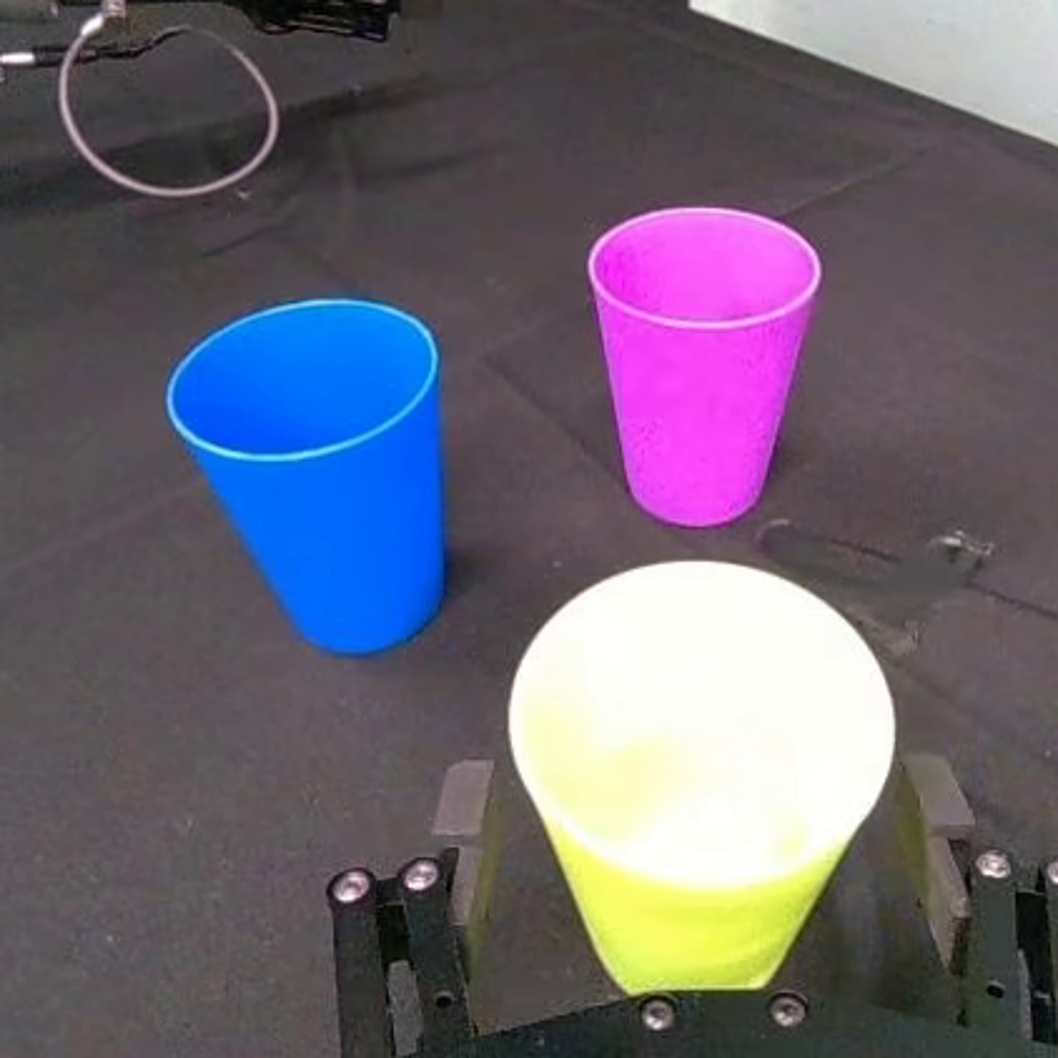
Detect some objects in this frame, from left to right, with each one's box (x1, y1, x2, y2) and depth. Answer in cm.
1. blue cup: [168, 298, 446, 654], 27.5 cm
2. purple cup: [589, 208, 820, 526], 31.3 cm

